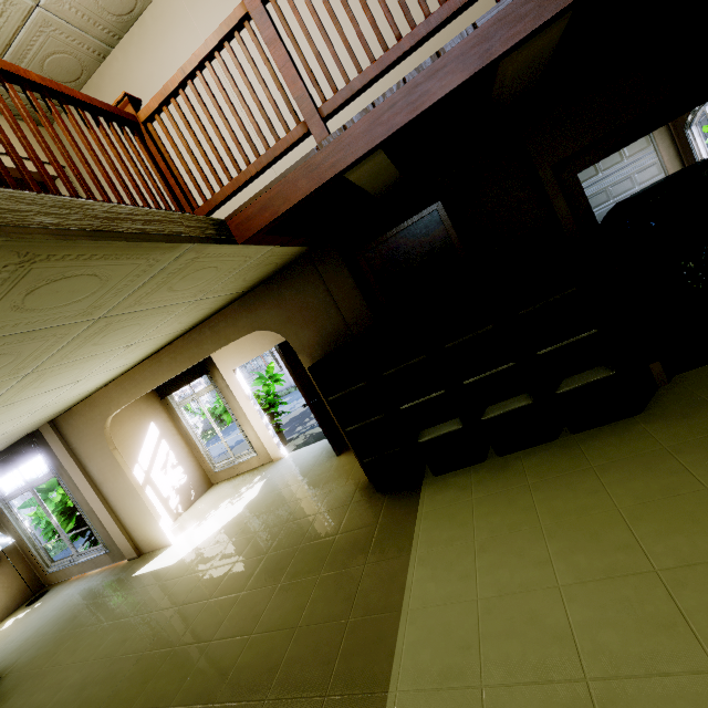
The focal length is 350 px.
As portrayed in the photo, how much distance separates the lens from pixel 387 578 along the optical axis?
2842mm

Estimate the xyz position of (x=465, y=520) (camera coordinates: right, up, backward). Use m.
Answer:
(0.94, -1.41, -3.00)

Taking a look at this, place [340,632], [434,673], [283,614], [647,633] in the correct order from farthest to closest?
1. [283,614]
2. [340,632]
3. [434,673]
4. [647,633]

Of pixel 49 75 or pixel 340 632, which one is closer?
pixel 340 632

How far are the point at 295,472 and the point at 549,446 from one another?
420 cm

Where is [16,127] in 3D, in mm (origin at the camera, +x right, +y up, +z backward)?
(-1621, 1085, -1698)

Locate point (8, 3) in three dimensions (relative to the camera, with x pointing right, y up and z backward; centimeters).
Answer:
(-305, 309, -312)

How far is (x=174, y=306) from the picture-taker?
10.6ft

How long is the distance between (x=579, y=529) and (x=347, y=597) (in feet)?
5.96

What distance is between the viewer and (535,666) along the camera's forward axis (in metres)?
1.79

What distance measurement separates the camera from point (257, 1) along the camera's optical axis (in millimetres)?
2084

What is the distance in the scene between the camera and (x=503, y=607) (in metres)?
2.14

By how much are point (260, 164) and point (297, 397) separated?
1483 centimetres

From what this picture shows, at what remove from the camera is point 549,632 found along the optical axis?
6.23 feet

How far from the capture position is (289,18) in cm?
338

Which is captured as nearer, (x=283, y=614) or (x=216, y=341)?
(x=283, y=614)

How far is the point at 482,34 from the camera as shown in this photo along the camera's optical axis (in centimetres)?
183

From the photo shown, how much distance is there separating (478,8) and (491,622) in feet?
15.0

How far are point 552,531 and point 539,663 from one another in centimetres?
87

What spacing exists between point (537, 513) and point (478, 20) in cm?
314

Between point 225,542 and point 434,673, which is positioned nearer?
point 434,673

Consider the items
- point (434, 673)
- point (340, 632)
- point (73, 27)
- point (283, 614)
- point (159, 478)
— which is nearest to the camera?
point (434, 673)

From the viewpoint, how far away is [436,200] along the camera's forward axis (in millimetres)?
3447
